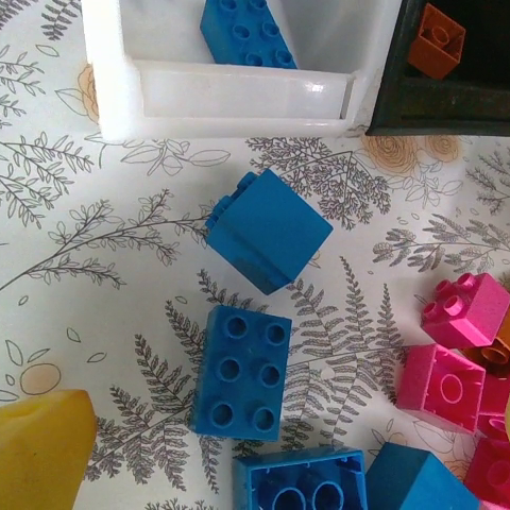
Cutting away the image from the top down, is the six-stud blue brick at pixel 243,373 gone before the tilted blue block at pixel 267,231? No.
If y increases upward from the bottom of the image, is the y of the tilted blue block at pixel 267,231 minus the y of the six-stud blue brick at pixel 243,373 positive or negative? Positive.
